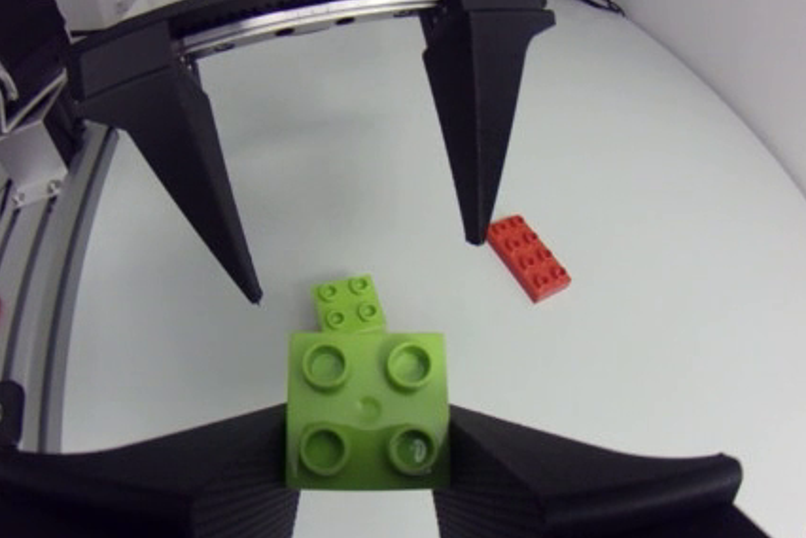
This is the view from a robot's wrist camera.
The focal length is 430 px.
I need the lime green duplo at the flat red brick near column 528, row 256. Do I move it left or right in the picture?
right

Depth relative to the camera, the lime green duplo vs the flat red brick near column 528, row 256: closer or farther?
closer

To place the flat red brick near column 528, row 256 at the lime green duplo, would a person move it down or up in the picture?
down

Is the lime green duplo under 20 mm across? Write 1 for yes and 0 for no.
0

